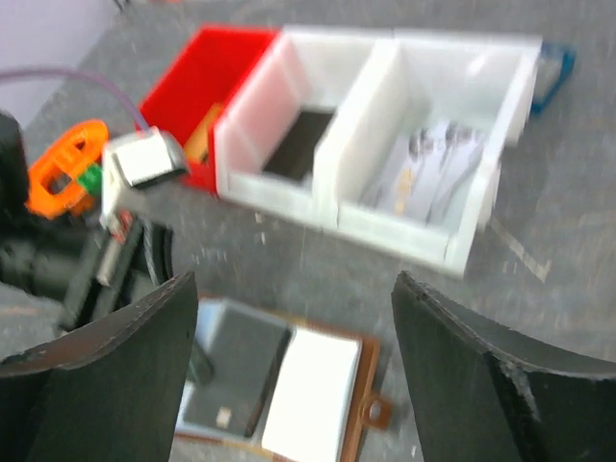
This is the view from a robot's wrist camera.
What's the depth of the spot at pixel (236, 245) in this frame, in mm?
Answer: Depth: 412 mm.
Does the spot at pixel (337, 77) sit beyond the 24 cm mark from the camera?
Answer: Yes.
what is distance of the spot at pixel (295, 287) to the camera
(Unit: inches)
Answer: Somewhere near 14.5 in.
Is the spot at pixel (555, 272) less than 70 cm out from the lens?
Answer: Yes.
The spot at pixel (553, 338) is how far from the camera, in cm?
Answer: Depth: 28.9 cm.
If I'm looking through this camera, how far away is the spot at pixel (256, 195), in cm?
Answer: It's 39.0 cm away.
